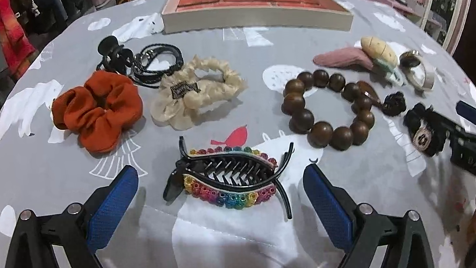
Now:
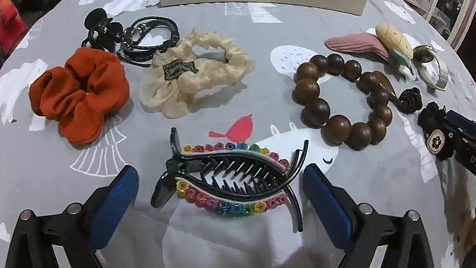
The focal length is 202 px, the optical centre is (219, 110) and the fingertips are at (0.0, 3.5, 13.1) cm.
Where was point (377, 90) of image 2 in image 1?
[360, 98]
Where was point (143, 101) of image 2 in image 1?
[154, 116]
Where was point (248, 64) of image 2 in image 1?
[242, 83]
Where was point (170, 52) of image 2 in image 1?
[176, 75]
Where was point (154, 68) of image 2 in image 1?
[162, 89]
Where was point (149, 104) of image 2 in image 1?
[160, 119]
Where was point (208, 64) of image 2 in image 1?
[208, 85]
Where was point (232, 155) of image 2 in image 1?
[229, 156]
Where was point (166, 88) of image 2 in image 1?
[174, 105]
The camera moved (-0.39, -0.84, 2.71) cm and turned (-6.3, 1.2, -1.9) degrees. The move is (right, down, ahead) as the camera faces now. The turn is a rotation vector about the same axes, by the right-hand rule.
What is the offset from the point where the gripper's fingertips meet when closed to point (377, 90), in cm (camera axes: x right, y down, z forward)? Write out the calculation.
Same point in image 1: (360, 98)
Lens distortion: too large to triangulate
Estimated depth: about 13.8 cm
Right of the camera: about 14.1 cm
Down from the camera: about -1.8 cm
Offset = (right, down, depth) - fingertips = (14.1, -1.8, 13.8) - (0.0, 3.5, 13.1) = (14.1, -5.3, 0.7) cm
Would closing now pinch that exact spot? no
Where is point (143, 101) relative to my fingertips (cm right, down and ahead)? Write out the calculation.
Same point in image 1: (154, 116)
Lens distortion: too large to triangulate
Estimated depth: about 14.1 cm
Right of the camera: about -5.6 cm
Down from the camera: about -0.7 cm
Offset = (right, down, depth) - fingertips = (-5.6, -0.7, 14.1) - (0.0, 3.5, 13.1) = (-5.6, -4.2, 1.0) cm
Would closing now pinch that exact spot? no
